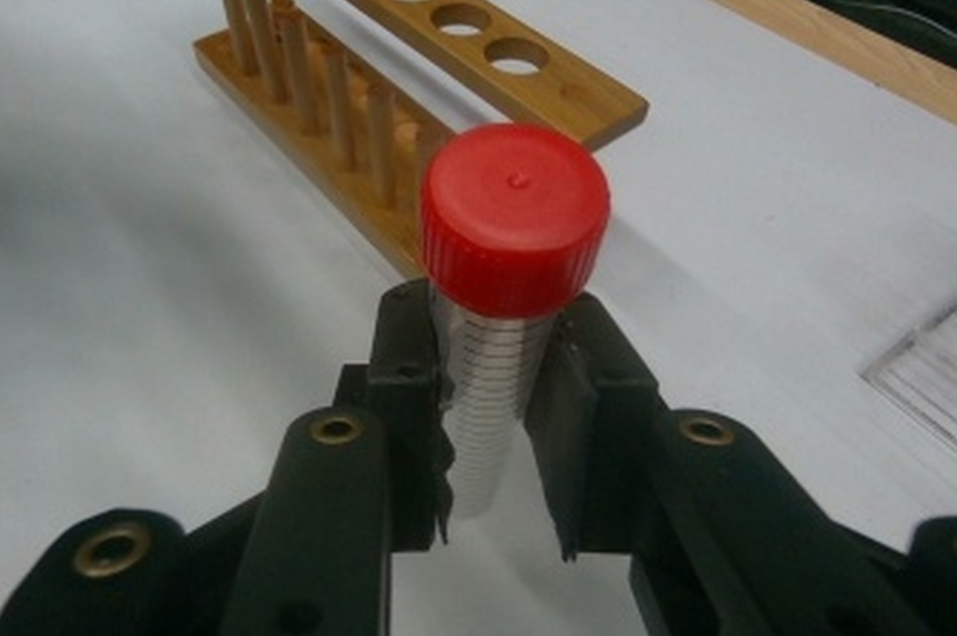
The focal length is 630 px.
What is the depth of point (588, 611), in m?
0.19
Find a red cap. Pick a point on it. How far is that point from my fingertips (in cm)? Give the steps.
Where the fingertips would meet: at (472, 336), depth ≈ 11.2 cm
Red cap: at (514, 199), depth ≈ 6.4 cm
Forward = object depth - fingertip depth = 6.4 - 11.2 = -4.8 cm
Right of the fingertips ≈ 0.1 cm
Down from the fingertips ≈ -1.7 cm
Distance = √(forward² + right² + down²) = √((-4.8)² + 0.1² + (-1.7)²) = 5.1 cm
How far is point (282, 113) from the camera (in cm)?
30.6
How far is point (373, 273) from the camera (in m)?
0.27
